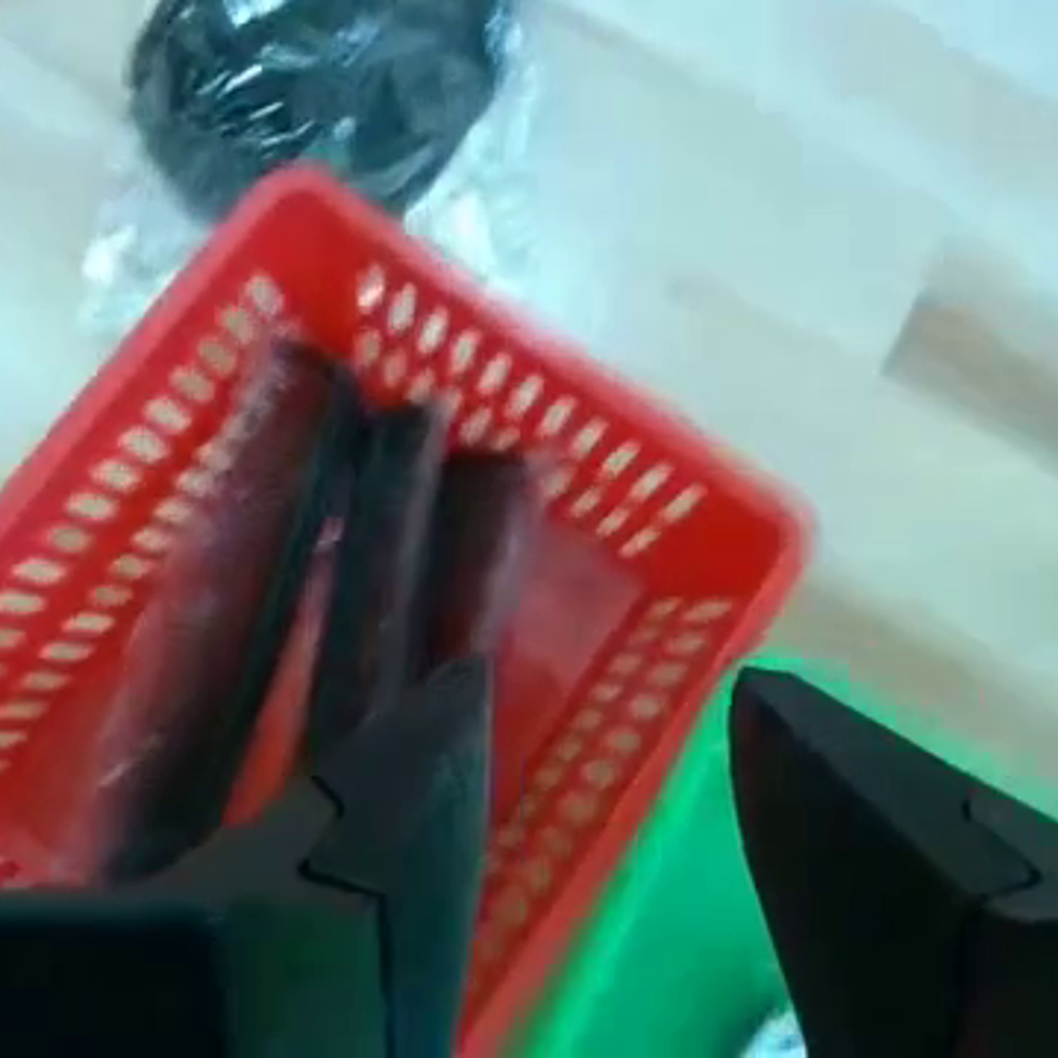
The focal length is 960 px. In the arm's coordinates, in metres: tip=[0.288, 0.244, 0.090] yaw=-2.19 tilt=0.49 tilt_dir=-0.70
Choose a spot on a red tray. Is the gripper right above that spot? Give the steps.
Red tray: at (462, 589)
Where the gripper would land: (551, 677)
Gap right in the image ≈ -0.019 m
Gap up in the image ≈ 0.017 m
Image right, in the arm's axes = (cos(yaw), sin(yaw)) = (cos(-2.19), sin(-2.19)) = (-0.580, -0.814)
Image up, in the arm's axes = (-sin(yaw), cos(yaw)) = (0.814, -0.580)
Move = gap right × image right + gap up × image up = -0.019 × (-0.580, -0.814) + 0.017 × (0.814, -0.580) = (0.025, 0.006) m
Goal = tip + move = (0.288, 0.244) + (0.025, 0.006) = (0.313, 0.250) m
Distance to move = √(0.025² + 0.006²) = 0.026 m
Lined up (within 0.02 m)? 0.026 ≥ 0.02, so no
